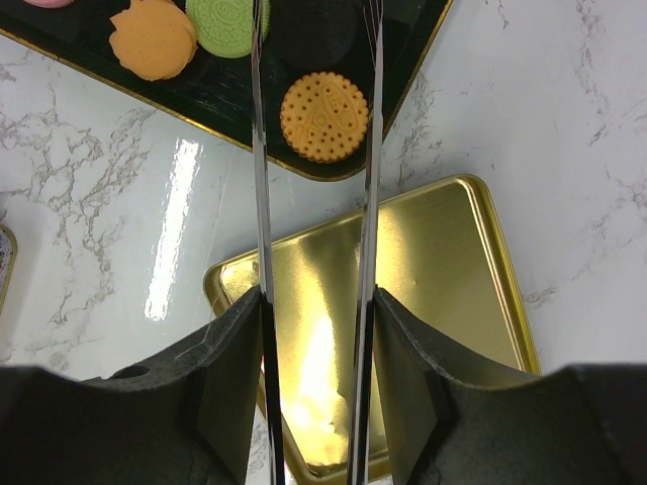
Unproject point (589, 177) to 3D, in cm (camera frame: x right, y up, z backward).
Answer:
(16.3, 4.0, -23.8)

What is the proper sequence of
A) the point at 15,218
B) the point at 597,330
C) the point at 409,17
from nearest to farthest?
the point at 409,17 → the point at 15,218 → the point at 597,330

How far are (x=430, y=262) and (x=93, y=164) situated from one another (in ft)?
0.690

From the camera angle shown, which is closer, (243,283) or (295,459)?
(243,283)

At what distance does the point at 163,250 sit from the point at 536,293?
0.238 meters

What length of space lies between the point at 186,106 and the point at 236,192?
0.054 metres

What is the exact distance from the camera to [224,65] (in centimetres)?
21.7

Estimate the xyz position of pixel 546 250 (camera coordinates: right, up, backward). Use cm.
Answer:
(14.1, -0.4, -24.7)

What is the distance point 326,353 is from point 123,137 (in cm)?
18.0

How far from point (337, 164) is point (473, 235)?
9.5cm

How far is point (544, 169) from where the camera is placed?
0.774 feet

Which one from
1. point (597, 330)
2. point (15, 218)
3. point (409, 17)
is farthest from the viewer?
point (597, 330)

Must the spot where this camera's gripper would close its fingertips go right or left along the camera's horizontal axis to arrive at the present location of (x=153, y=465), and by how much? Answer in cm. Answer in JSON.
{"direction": "left", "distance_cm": 2.3}

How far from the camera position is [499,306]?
0.827ft

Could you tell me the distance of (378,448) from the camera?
274 millimetres

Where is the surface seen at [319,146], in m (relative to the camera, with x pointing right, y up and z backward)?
(-0.001, 0.053, -0.216)

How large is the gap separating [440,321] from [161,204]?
189 mm

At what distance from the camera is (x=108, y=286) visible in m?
0.247

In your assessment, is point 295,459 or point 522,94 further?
point 295,459

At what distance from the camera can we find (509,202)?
240 mm

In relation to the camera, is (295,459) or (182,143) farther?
(295,459)

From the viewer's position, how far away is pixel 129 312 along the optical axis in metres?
0.252

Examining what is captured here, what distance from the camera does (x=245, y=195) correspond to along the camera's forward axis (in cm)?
23.6

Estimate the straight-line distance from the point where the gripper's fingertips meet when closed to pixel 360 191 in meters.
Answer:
0.105

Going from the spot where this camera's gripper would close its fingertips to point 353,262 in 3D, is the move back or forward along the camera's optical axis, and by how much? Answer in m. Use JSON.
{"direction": "forward", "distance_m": 0.095}

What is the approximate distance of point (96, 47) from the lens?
0.699ft

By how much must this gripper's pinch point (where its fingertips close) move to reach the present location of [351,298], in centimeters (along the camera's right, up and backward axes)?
(2.1, -1.4, -10.1)
